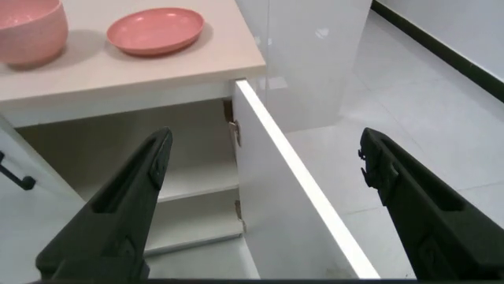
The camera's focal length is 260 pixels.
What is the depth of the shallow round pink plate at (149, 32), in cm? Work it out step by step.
Real span ≈ 16.0 cm
Opposite edges: (109, 41), (203, 22)
Span in pixels = sqrt((203 - 109)^2 + (41 - 22)^2) = 96 px
Distance from the camera = focal length * real span / span in pixels = 260 * 16.0 / 96 = 43.3 cm
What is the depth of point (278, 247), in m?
0.445
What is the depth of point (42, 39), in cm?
37.8
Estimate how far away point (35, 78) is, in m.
0.371
